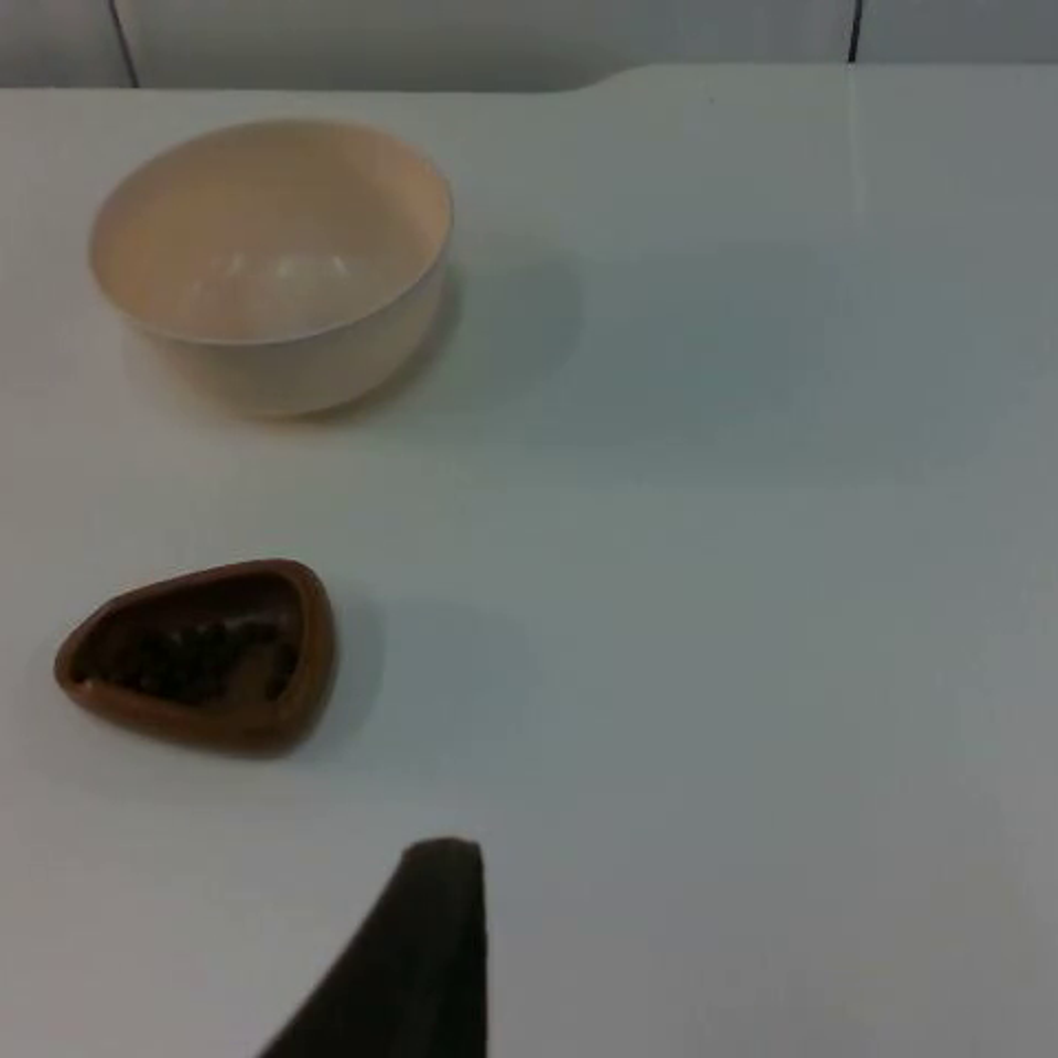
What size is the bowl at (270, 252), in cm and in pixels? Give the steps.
Real size: about 14.0 cm
Opposite edges: (91, 266), (444, 266)
Apparent size = 444 - 91 = 353 px
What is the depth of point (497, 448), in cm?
54.6
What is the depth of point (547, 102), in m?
0.708
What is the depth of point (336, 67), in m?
0.744
